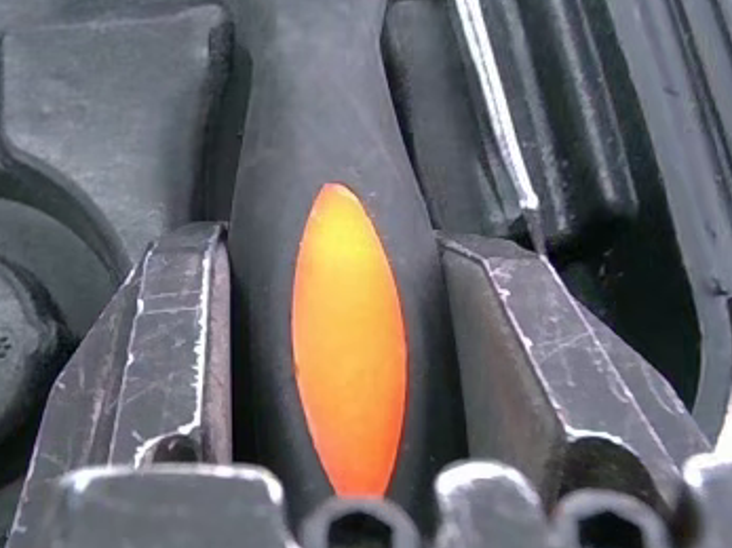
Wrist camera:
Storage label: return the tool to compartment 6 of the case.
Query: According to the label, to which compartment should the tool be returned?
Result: Compartment 6.
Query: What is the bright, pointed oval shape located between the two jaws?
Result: It is an orange inlay on a black tool handle.
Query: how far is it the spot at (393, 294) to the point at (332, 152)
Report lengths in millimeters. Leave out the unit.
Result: 18
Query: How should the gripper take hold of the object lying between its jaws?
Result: Close evenly on both sides, then lift.
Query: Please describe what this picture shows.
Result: The picture shows two scratched metal gripper jaws on either side of a black tool handle with an orange inlay, above a dark molded case.
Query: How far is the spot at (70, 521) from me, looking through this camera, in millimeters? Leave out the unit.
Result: 48
